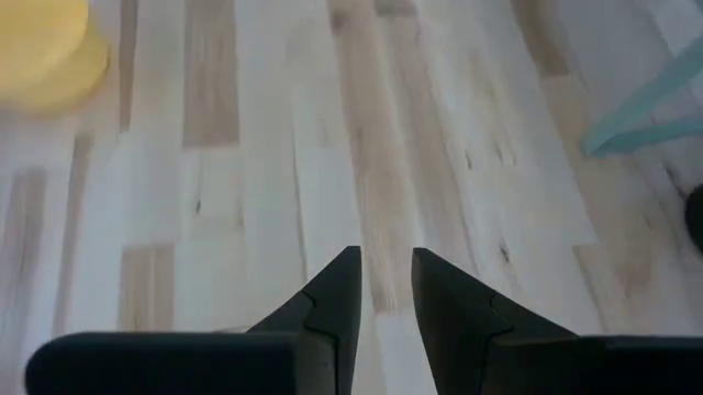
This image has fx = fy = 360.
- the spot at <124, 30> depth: 33 centimeters
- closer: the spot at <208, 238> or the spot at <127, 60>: The spot at <208, 238>
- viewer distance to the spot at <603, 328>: 25 centimeters
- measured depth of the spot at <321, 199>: 28 centimeters
